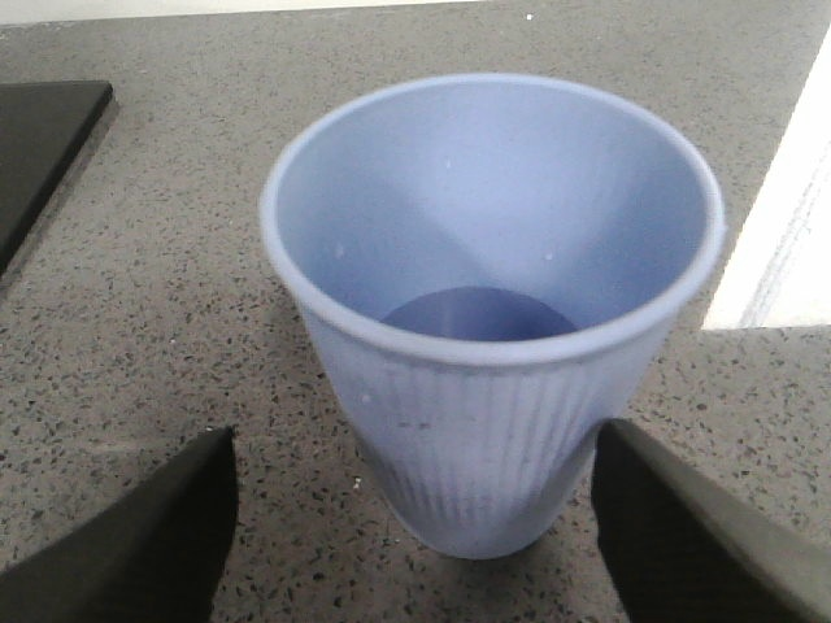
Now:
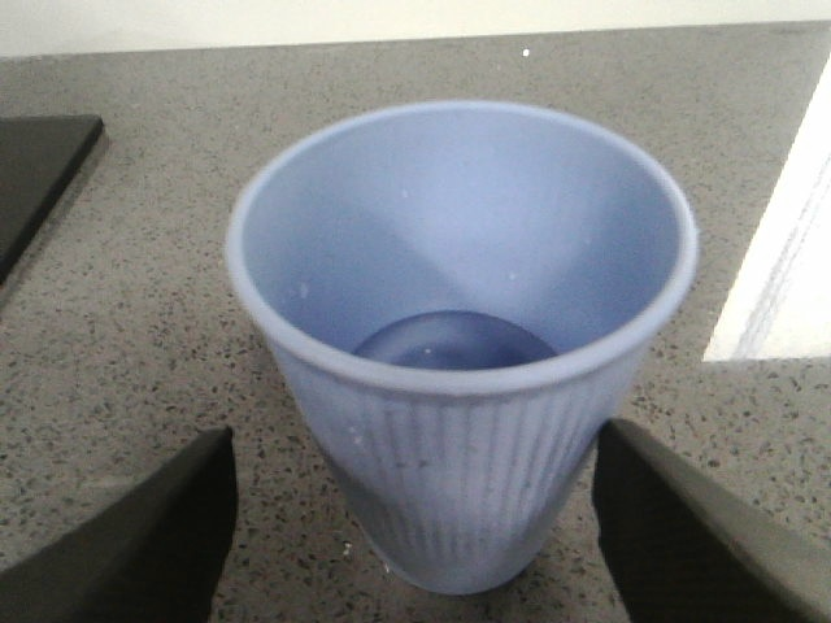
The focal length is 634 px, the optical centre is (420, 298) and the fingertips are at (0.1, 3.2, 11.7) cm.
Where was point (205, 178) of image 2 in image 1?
[214, 142]
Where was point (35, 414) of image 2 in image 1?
[60, 363]
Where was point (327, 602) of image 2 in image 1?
[340, 530]
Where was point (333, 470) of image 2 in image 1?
[342, 414]
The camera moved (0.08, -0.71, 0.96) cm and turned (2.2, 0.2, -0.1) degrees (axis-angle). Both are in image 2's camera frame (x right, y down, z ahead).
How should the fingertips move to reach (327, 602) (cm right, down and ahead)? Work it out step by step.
Match in image 1: (340, 530)
Lens distortion: small
Corrected for the turn = (340, 530) rotated by (-2.2, -0.2, 0.1) degrees = (336, 558)
Disparity in y = 558 - 602 = -44 px
Pixels from centre = 558 - 298 = 260 px
Depth = (focal length × move down - pixels from centre × move ahead) / disparity = (634 × (-0.71) - 260 × 0.96) / (-44) = (-450.14 - 249.6) / (-44) = -699.74 / (-44) = 15.9 cm
Right of the camera = (x - centre x) × depth / focal length = (327 - 420) × 15.9 / 634 = -2.3 cm
Down from the camera = (y - centre y) × depth / focal length = (602 - 298) × 15.9 / 634 = 7.6 cm
Offset = (right, down, depth) - fingertips = (-2.3, 7.6, 15.9) - (0.1, 3.2, 11.7) = (-2.4, 4.4, 4.2) cm
Between the fingers? no
